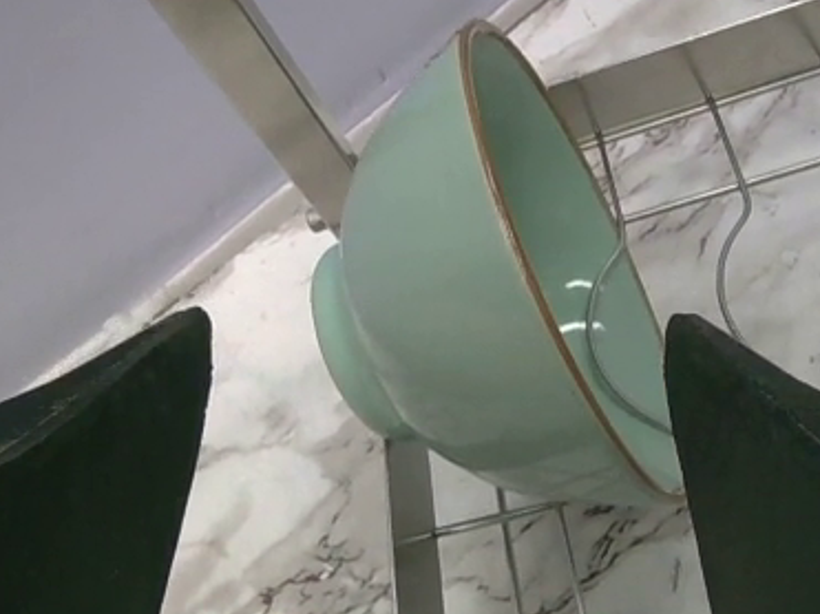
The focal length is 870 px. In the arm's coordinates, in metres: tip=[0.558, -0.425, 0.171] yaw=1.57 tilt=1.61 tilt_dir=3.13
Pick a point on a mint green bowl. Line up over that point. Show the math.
Mint green bowl: at (451, 290)
Spot straight below the gripper: (467, 385)
Gap right in the image ~ 0.001 m
Gap up in the image ~ 0.012 m
Image right, in the arm's axes = (cos(yaw), sin(yaw)) = (cos(1.57), sin(1.57)) = (0.001, 1.000)
Image up, in the arm's axes = (-sin(yaw), cos(yaw)) = (-1.000, 0.001)
Move = gap right * image right + gap up * image up = 0.001 * (0.001, 1.000) + 0.012 * (-1.000, 0.001) = (-0.012, 0.001) m
Goal = tip + move = (0.558, -0.425) + (-0.012, 0.001) = (0.546, -0.424) m
Distance to move = sqrt((-0.012)**2 + 0.001**2) = 0.012 m
Already lined up (within 0.02 m)? 0.012 < 0.02, so yes
